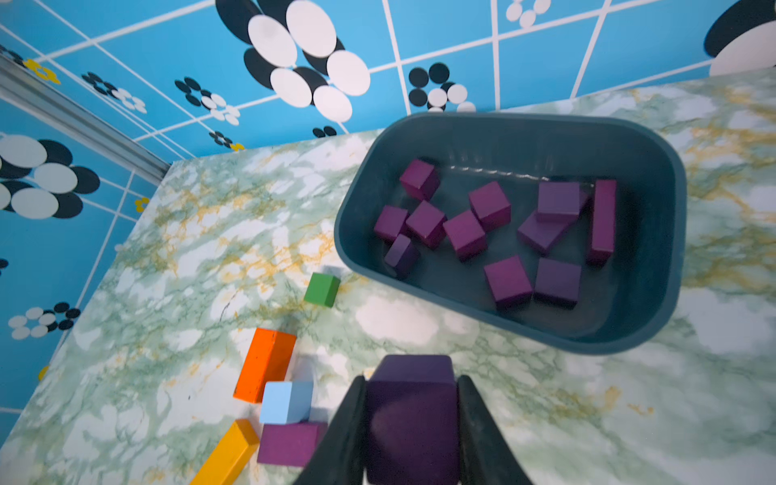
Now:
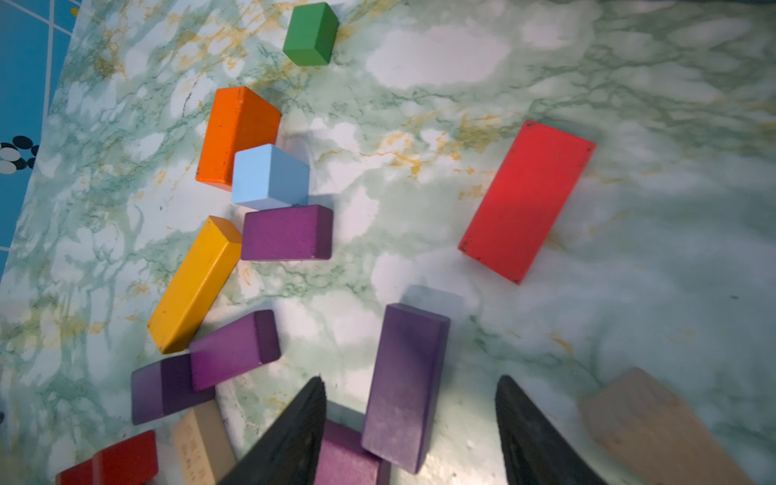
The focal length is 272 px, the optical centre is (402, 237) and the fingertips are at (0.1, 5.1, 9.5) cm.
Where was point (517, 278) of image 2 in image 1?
out of view
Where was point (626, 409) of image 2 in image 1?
out of view
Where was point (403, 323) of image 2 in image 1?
out of view
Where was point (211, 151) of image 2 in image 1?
[248, 376]
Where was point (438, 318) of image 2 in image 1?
out of view
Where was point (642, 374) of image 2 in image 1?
out of view
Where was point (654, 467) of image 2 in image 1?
out of view
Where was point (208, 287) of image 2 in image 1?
[226, 482]
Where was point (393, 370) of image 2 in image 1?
out of view
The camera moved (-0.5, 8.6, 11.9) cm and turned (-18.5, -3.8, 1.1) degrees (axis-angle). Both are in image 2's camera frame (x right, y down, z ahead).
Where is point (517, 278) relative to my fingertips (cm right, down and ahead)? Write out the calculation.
Same point in image 1: out of view, so can't triangulate
Estimated depth: about 11.0 cm
Right of the camera = (x - centre x) * depth / focal length = (517 - 402) * 11.0 / 272 = 4.7 cm
Down from the camera = (y - centre y) * depth / focal length = (278 - 237) * 11.0 / 272 = 1.7 cm
Offset = (right, down, depth) - fingertips = (4.7, 1.7, 11.0) - (0.1, 5.1, 9.5) = (4.6, -3.4, 1.5) cm
Is that point where the fingertips would close? no
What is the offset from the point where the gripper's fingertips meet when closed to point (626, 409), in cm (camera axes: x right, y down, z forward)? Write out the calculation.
Same point in image 1: out of view, so can't triangulate
Estimated depth: about 8.7 cm
Right of the camera: about 7.1 cm
Down from the camera: about 5.2 cm
Offset = (right, down, depth) - fingertips = (7.1, 5.2, 8.7) - (0.1, 5.1, 9.5) = (7.0, 0.1, -0.8) cm
Is that point where the fingertips would close? no
